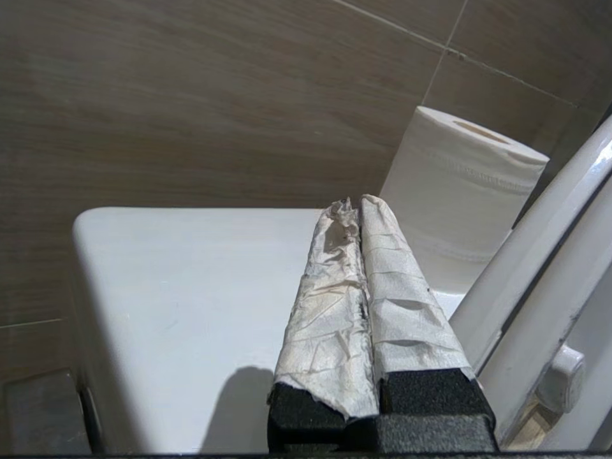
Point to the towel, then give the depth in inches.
towel not found
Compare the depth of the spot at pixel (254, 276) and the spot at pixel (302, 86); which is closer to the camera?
the spot at pixel (254, 276)
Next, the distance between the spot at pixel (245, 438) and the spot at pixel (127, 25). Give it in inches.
10.8 inches
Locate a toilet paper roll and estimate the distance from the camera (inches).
(454, 190), 10.0 inches
